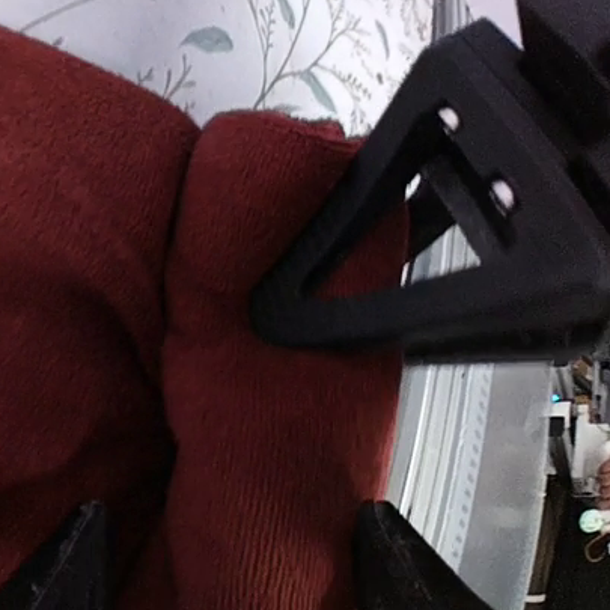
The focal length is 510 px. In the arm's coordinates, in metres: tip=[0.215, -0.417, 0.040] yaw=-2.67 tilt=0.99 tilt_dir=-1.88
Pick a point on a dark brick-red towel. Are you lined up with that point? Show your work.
Dark brick-red towel: at (57, 356)
Where the gripper would land if it went straight down: (233, 526)
Offset right in the image ≈ -0.024 m
Offset up in the image ≈ 0.035 m
Image right, in the arm's axes = (cos(yaw), sin(yaw)) = (cos(-2.67), sin(-2.67)) = (-0.891, -0.454)
Image up, in the arm's axes = (-sin(yaw), cos(yaw)) = (0.454, -0.891)
Move = offset right × image right + offset up × image up = -0.024 × (-0.891, -0.454) + 0.035 × (0.454, -0.891) = (0.037, -0.020) m
Goal = tip + move = (0.215, -0.417) + (0.037, -0.020) = (0.252, -0.437) m
Distance to move = √(0.037² + (-0.020)²) = 0.042 m
Lined up (within 0.02 m)? 0.042 ≥ 0.02, so no
